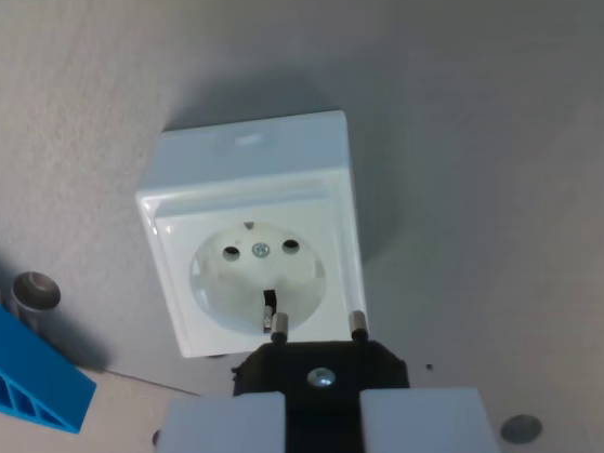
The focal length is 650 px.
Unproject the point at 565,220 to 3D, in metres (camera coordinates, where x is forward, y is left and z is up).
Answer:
(0.239, -0.094, 0.002)

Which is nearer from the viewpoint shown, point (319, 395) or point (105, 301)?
point (319, 395)

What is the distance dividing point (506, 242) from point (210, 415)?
16.8 centimetres

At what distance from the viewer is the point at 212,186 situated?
18.6 centimetres

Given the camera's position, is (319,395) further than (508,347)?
No

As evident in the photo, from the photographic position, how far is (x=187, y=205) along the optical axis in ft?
0.613

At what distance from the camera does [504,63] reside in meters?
0.212

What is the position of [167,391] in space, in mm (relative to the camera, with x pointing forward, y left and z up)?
(280, 57, -70)

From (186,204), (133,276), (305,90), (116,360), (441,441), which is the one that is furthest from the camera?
(116,360)

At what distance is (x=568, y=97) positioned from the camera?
0.713 ft

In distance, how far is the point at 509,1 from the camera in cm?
20.3

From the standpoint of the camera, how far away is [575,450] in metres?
0.294

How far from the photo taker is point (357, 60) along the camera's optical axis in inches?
8.35

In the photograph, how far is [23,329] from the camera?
254 mm

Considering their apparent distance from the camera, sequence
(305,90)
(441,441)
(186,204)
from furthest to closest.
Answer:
(305,90)
(186,204)
(441,441)

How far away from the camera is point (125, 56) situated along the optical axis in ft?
0.700

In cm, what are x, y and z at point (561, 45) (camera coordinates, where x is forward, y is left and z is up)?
(20.9, -8.1, 5.6)

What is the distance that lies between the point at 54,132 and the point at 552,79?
0.164 metres

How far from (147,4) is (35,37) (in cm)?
3.8

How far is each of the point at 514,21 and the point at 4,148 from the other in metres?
0.172

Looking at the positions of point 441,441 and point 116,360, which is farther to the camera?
point 116,360

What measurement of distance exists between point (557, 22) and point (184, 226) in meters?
0.129

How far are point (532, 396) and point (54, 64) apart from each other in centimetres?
22.3
